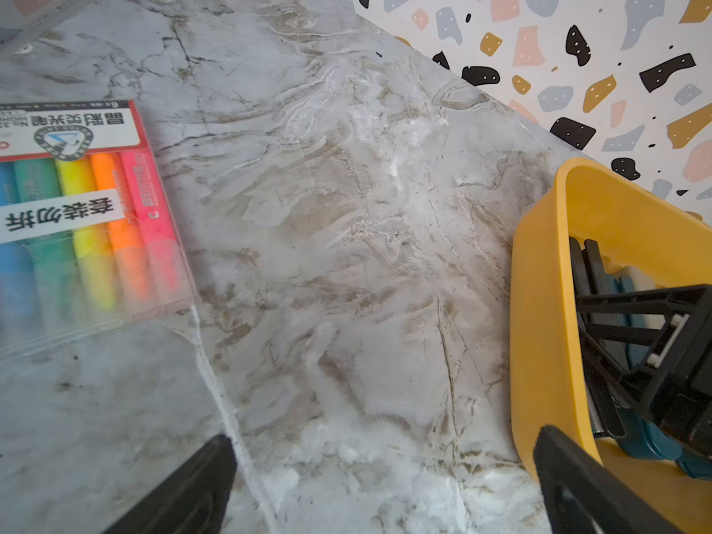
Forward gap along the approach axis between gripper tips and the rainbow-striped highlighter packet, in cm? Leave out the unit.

8.6

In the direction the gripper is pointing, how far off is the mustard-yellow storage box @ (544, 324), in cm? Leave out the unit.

9.1

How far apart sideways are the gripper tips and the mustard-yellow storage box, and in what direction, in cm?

10.3 right

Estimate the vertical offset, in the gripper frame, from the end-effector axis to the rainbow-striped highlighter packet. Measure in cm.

4.3 up

